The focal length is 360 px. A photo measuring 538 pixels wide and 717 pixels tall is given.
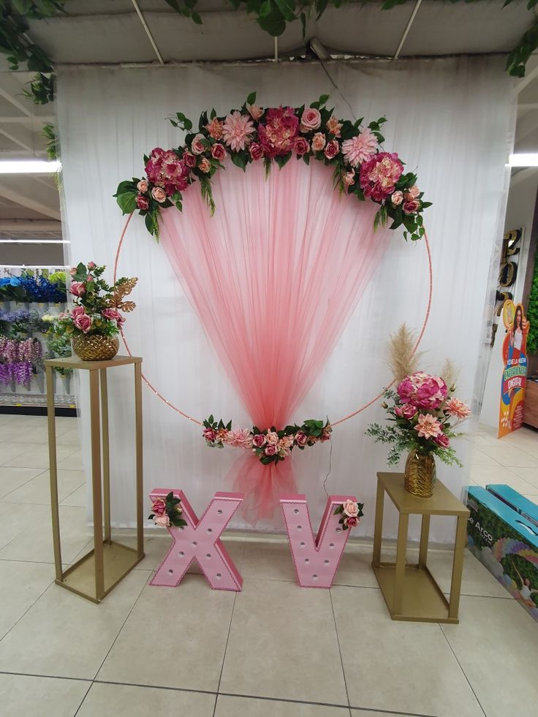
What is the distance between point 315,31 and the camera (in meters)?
1.56

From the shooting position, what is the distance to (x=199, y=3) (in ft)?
4.66

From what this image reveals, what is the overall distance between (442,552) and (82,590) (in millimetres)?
1877

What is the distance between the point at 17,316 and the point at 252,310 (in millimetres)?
3691

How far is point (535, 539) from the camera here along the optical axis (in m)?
1.64

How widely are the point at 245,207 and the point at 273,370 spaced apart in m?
0.83

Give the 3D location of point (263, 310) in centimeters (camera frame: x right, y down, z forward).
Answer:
(-3, -24, 183)

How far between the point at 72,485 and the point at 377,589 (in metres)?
2.27

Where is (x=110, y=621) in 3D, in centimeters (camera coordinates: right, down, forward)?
(-67, 111, 152)

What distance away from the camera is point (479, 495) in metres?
2.05

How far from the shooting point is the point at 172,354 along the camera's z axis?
6.50 feet

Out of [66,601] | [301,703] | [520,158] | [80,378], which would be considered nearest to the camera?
[301,703]

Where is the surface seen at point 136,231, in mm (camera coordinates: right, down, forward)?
(-698, -669, 1896)

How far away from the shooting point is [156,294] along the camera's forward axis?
194cm

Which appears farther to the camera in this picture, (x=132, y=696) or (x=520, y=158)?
(x=520, y=158)

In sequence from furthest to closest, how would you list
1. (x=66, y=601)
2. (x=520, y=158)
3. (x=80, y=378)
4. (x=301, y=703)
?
(x=520, y=158) > (x=80, y=378) > (x=66, y=601) > (x=301, y=703)

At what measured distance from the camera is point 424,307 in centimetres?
187

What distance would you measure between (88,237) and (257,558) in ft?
6.34

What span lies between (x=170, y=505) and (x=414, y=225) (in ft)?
5.66

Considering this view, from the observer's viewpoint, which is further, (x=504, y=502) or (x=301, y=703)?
(x=504, y=502)

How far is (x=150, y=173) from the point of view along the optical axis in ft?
5.66

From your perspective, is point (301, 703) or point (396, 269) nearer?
point (301, 703)

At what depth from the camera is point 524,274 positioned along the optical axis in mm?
4711
